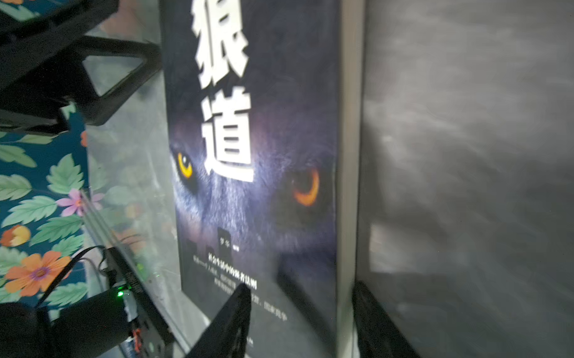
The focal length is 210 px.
> I wonder if point (320, 120) is further away from the camera than point (133, 56). Yes or no?
no
> Ranking point (289, 268) and point (113, 262) by distance from the camera, which comes out farther?
point (113, 262)
> how far apart point (466, 195) and point (348, 184)
Give it in mm.
34 mm
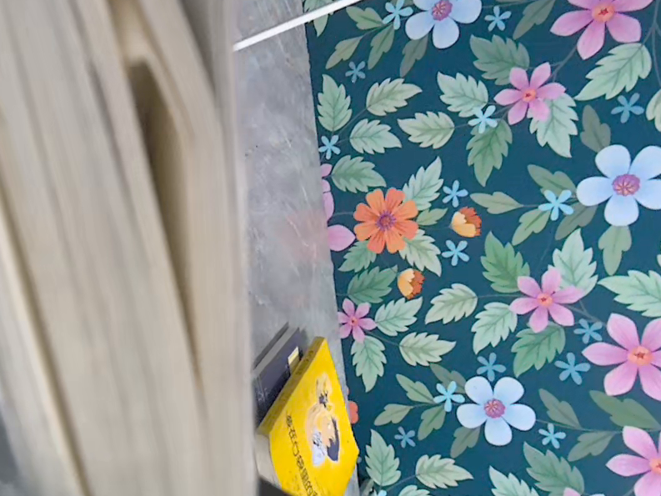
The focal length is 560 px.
> I wonder if point (325, 374) is further away from the camera than point (615, 207). Yes or no?
no
> how far apart point (365, 327) and point (603, 410)
Give it in mm.
297 mm
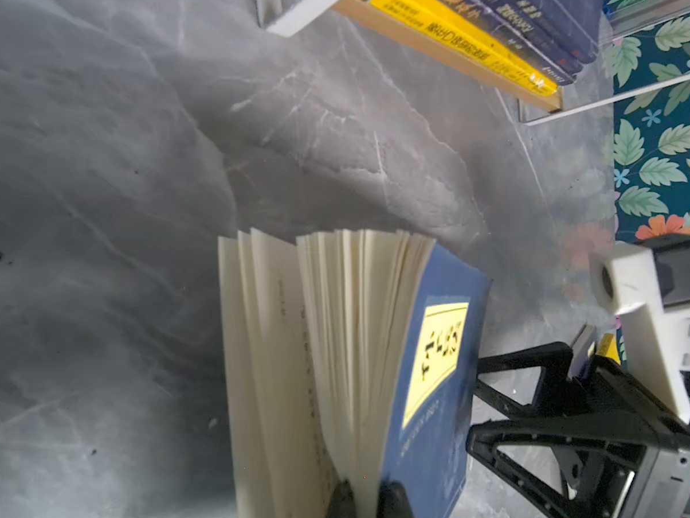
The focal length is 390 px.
> I wonder if point (370, 8) is further away from the camera than point (606, 194). Yes or no?
no
> how far apart point (636, 341) and point (370, 8)
Give it in mm.
204 mm
